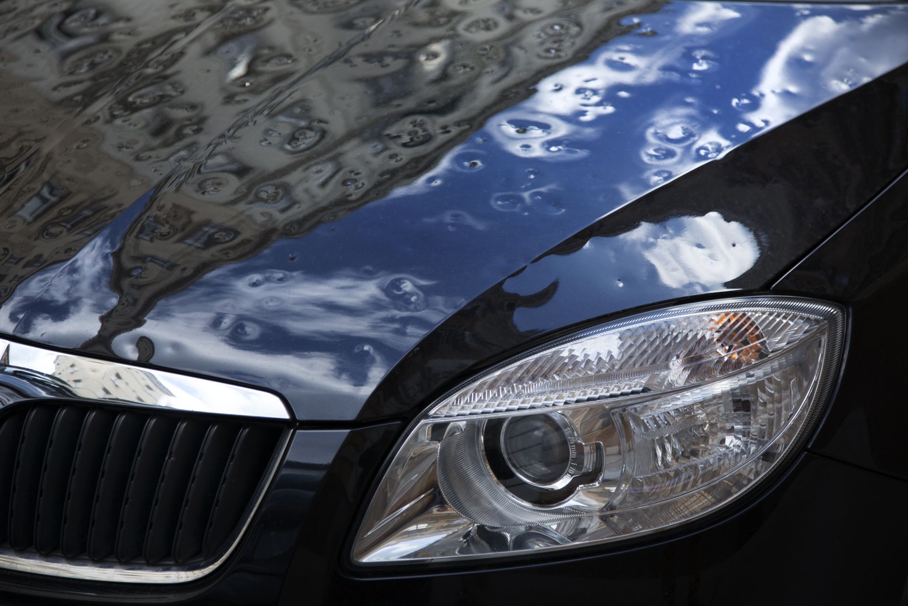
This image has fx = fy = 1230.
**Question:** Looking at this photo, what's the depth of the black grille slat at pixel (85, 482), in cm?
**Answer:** I'd estimate 111.4 centimetres.

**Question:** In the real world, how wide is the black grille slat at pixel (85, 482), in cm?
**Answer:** About 2.5 centimetres, judging by the image.

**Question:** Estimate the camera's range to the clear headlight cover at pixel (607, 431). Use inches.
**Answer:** Roughly 41.2 inches from the viewpoint.

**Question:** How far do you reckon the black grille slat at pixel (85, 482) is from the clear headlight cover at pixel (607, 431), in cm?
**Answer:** 47.4 centimetres

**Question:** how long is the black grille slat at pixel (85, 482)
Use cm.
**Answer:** 13.5 centimetres end to end.

